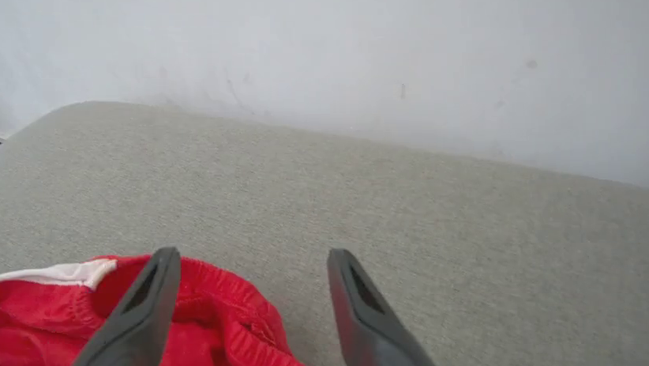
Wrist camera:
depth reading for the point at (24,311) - 0.190 m
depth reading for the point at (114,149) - 0.439 m
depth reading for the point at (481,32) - 0.433 m
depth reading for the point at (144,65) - 0.655 m
